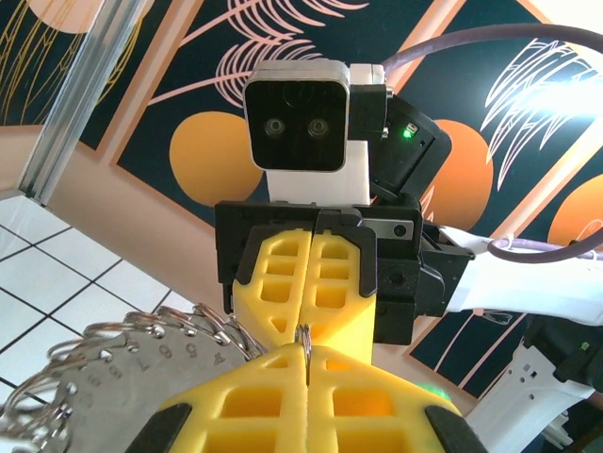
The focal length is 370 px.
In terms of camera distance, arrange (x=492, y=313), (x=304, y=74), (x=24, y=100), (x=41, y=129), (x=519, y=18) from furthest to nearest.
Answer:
(x=492, y=313), (x=41, y=129), (x=519, y=18), (x=24, y=100), (x=304, y=74)

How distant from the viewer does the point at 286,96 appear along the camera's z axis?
0.505ft

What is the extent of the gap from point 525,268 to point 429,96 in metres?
0.426

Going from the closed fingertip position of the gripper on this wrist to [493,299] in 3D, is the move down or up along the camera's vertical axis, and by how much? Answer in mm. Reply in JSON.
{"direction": "down", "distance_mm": 25}

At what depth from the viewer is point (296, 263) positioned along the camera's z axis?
0.468 ft

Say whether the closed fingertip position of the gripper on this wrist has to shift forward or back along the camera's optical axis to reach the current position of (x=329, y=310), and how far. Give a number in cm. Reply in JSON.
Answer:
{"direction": "forward", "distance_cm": 3.0}

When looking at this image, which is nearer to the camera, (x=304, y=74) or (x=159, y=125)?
(x=304, y=74)

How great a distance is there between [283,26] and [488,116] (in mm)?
386

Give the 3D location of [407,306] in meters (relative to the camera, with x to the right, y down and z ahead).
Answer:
(0.053, 0.038, 0.184)

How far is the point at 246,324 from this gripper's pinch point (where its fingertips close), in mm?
40

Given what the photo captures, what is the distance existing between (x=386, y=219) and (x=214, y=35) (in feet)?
1.878

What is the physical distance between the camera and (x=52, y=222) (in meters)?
0.620

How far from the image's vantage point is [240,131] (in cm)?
67.1

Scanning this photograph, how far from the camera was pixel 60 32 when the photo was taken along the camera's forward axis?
1.781 ft

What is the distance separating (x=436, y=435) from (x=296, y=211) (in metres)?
0.129

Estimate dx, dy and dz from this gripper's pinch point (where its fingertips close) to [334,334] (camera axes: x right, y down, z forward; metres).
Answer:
(0.009, -0.001, 0.022)

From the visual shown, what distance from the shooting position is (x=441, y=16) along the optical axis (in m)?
0.603

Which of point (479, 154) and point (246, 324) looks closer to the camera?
point (246, 324)

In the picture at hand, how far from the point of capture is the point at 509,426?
419 mm

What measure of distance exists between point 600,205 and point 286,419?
0.850 m

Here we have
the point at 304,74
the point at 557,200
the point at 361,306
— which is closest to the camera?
the point at 361,306

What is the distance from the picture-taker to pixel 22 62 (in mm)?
512

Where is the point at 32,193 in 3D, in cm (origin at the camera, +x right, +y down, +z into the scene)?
(-49.8, -6.4, 68.8)

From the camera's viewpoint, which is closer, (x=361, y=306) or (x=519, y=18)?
(x=361, y=306)

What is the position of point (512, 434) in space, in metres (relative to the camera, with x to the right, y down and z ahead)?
(0.242, 0.234, 0.420)

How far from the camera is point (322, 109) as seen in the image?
0.156m

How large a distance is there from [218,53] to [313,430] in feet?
2.219
